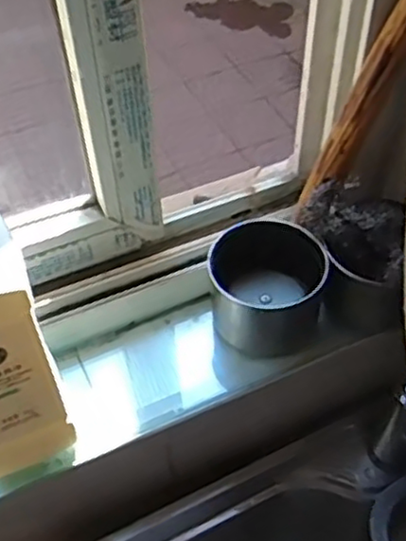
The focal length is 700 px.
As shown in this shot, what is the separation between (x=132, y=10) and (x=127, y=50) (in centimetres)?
3.0

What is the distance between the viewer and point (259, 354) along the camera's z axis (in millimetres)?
617

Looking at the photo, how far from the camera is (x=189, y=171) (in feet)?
8.633

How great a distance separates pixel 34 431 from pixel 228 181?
1.274ft

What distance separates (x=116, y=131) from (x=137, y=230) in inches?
4.52

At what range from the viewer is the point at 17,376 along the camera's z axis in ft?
1.553

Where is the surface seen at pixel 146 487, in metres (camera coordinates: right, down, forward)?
(-0.054, 0.206, 0.651)

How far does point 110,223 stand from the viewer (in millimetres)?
629

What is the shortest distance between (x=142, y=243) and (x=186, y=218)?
0.194 ft

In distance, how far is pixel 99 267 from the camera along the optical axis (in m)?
0.656

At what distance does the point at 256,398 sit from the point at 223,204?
206mm

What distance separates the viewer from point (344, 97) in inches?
23.22

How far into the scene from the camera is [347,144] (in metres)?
0.574

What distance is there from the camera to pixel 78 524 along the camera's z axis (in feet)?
2.105

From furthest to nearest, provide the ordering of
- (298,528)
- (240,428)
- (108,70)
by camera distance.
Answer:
1. (298,528)
2. (240,428)
3. (108,70)

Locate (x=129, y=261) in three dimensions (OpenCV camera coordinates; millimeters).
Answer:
(-70, -7, 666)

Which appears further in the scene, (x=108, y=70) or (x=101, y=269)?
(x=101, y=269)

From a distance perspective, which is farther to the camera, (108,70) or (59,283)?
(59,283)

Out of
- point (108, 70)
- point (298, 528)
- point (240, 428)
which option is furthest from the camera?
point (298, 528)

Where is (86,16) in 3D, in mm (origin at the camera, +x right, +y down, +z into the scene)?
(-79, -173, 487)

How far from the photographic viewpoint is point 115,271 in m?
0.633

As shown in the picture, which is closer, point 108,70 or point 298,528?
point 108,70

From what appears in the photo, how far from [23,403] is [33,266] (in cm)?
16.7
